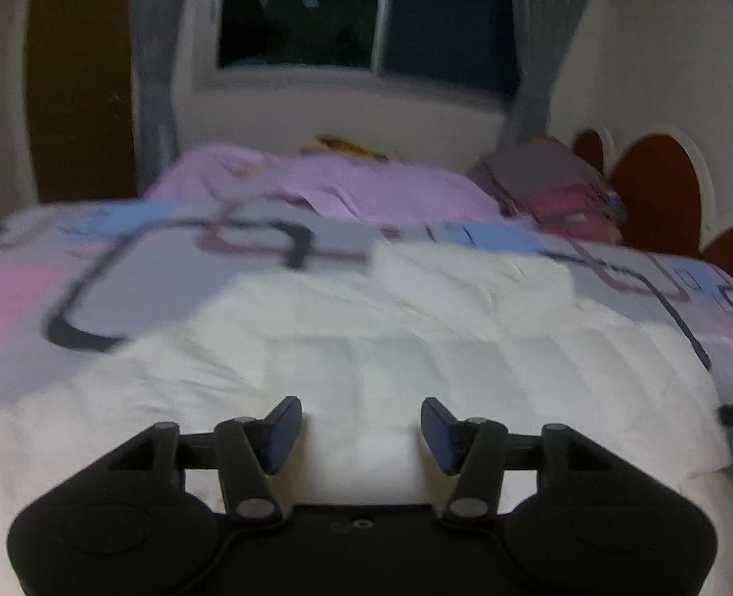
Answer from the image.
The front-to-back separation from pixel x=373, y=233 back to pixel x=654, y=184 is 66 centimetres.
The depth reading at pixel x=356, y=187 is 69 centimetres.
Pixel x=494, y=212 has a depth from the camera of 81 centimetres.
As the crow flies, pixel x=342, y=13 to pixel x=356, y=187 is 142 centimetres.
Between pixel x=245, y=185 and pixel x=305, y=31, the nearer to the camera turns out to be pixel x=245, y=185.
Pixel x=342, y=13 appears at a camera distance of 141 centimetres.
